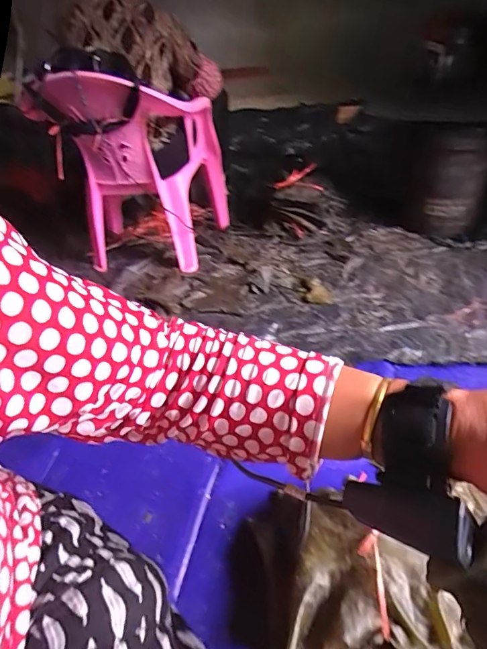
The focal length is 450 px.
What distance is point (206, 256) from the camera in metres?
1.595

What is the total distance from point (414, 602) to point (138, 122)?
124.7cm

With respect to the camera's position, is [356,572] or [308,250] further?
[308,250]

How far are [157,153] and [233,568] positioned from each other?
115.3 centimetres

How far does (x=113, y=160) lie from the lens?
4.371 feet

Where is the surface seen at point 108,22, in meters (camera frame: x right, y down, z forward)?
(-0.380, -0.849, 1.266)

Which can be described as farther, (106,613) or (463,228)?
(463,228)

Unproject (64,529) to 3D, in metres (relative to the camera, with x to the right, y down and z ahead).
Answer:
(-0.147, 0.168, 0.370)

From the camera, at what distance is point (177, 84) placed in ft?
4.762

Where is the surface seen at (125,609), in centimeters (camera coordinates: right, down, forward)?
(-8.2, 19.6, 31.0)

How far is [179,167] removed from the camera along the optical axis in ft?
4.721

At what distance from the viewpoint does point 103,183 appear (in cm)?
142.0

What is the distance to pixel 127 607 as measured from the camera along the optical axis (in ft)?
1.027

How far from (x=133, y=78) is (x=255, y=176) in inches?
32.03

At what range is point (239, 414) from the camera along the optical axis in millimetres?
296

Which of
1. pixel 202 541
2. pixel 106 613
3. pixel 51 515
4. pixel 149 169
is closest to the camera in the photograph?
pixel 106 613

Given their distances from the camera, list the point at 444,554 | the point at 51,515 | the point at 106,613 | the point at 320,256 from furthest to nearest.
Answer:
the point at 320,256 > the point at 51,515 > the point at 106,613 > the point at 444,554

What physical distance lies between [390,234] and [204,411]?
4.814 feet

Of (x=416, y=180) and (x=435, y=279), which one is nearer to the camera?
(x=435, y=279)

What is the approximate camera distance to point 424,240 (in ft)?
5.087

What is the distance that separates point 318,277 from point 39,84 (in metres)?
0.936

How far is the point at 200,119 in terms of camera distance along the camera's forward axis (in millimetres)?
1415

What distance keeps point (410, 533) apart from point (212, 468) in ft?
2.204
